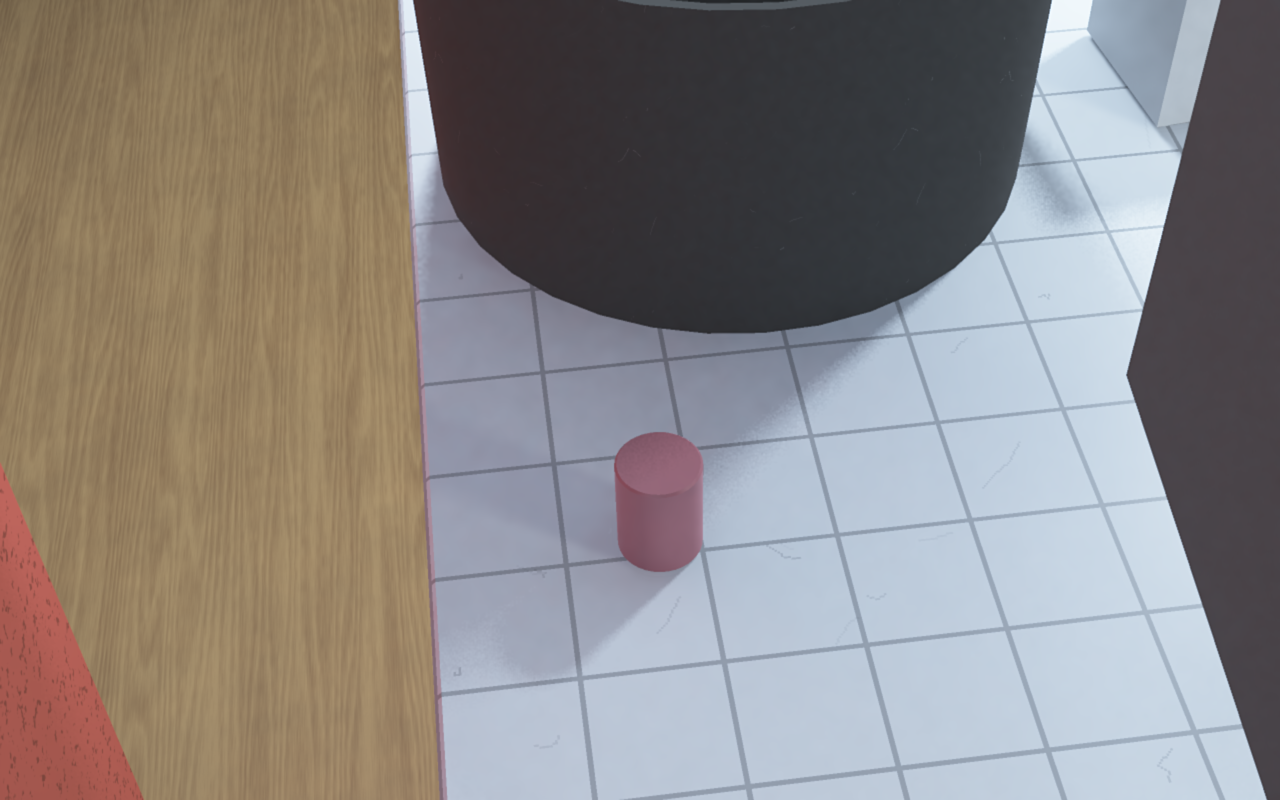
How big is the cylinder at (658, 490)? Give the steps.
True span ~ 3.7 cm
Edge pixels: (658, 432), (658, 571)
Span in the image = 571 - 432 = 139 px
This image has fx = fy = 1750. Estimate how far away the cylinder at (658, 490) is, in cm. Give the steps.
Depth = focal length * true span / span in the image = 1750 * 3.7 / 139 = 46.6 cm
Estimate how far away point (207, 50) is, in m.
1.876
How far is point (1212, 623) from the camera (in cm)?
34.7
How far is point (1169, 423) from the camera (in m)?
0.369
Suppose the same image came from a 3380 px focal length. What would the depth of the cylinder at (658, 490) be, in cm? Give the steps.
Depth = focal length * true span / span in the image = 3380 * 3.7 / 139 = 90.0 cm
